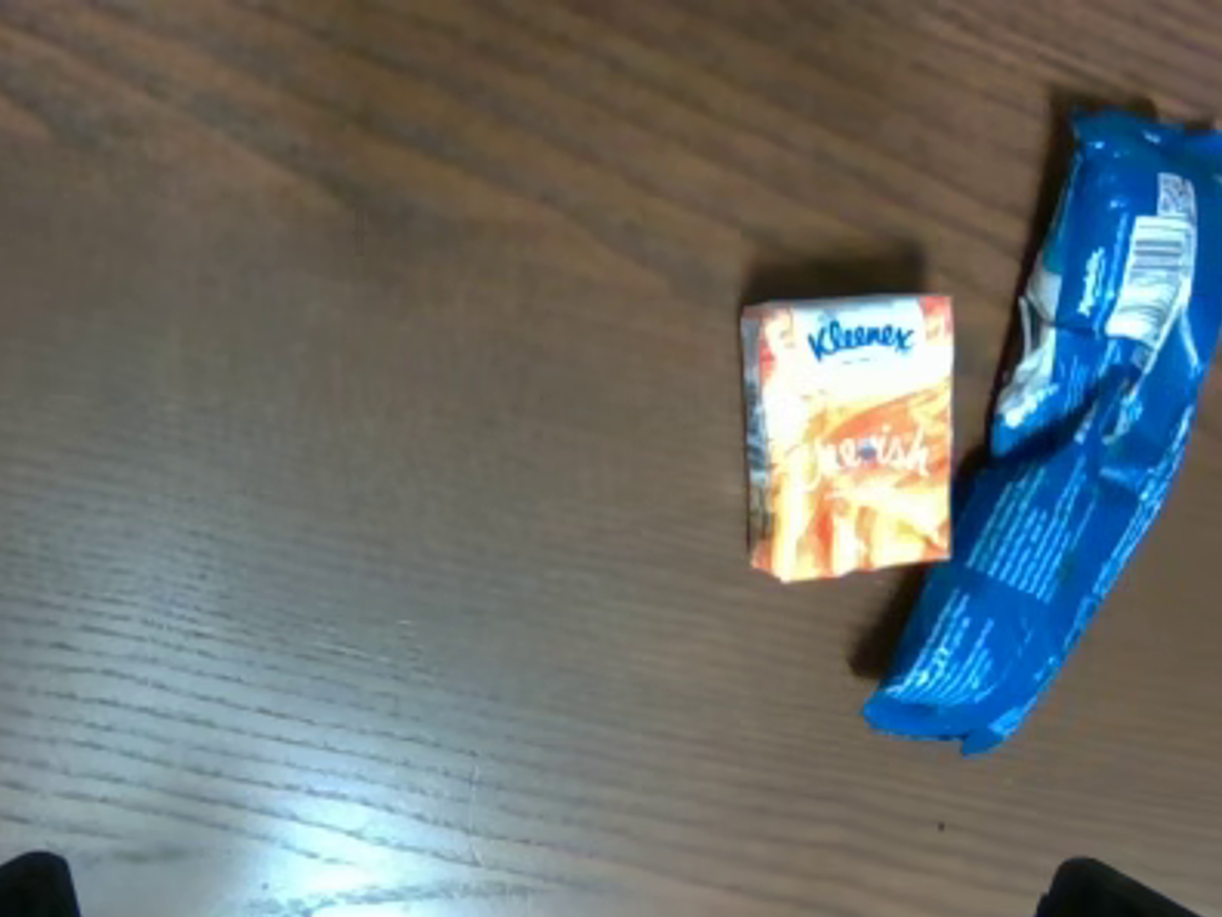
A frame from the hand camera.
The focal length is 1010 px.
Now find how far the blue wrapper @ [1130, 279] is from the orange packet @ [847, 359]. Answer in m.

approximately 0.086 m

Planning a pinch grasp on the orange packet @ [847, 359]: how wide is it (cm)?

approximately 5.5 cm

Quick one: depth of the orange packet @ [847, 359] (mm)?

approximately 261 mm

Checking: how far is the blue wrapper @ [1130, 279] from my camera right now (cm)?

approximately 27.2 cm

